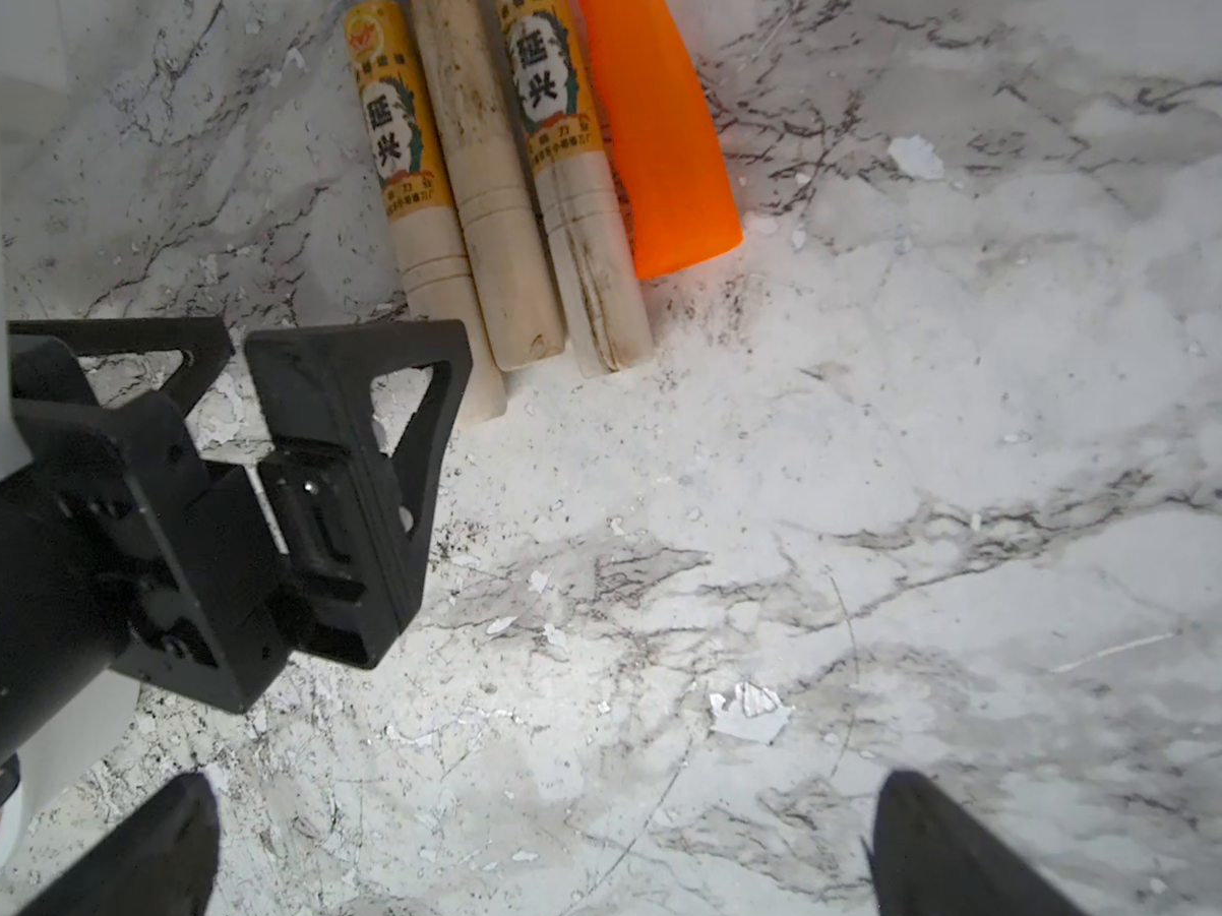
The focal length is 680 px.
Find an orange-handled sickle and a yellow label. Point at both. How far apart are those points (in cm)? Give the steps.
Orange-handled sickle: at (668, 154), depth: about 19.6 cm
Yellow label: at (383, 56), depth: about 21.5 cm
Difference across the image: about 9.3 cm
Depth difference = 21.5 - 19.6 = 1.9 cm
Distance = sqrt(difference across the image^2 + depth difference^2) = sqrt(9.3^2 + 1.9^2) = 9.5 cm
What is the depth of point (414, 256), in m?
0.217
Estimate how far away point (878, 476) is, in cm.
21.0
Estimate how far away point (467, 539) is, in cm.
25.1
